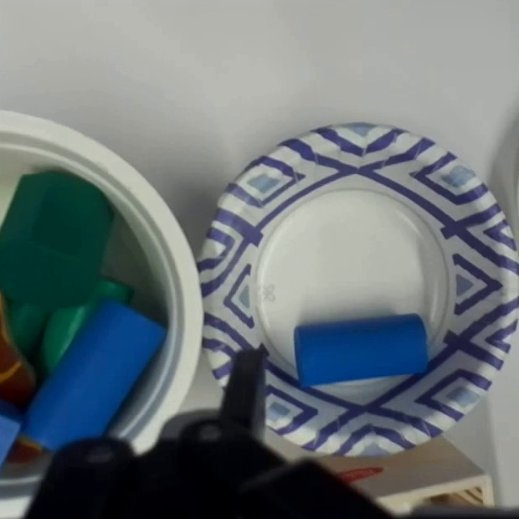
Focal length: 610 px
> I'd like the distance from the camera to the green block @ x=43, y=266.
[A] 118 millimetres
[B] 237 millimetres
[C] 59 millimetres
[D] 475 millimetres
[B]
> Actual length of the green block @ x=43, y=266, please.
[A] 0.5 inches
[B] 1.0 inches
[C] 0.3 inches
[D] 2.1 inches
[D]
